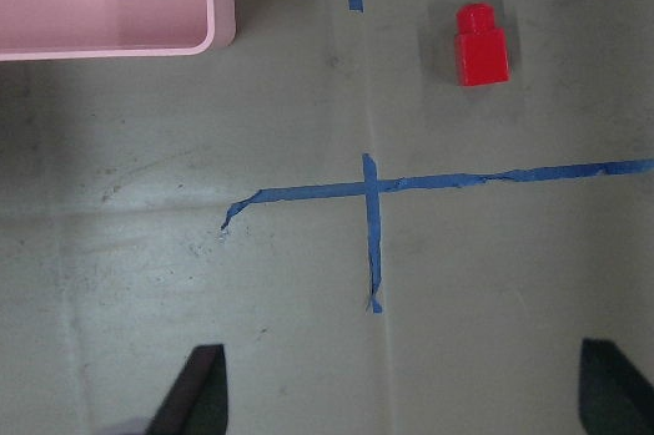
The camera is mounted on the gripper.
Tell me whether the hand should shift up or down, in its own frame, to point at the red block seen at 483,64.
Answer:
up
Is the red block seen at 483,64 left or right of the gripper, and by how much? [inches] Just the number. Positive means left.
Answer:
-2.9
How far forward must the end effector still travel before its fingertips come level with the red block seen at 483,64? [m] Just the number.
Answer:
0.255
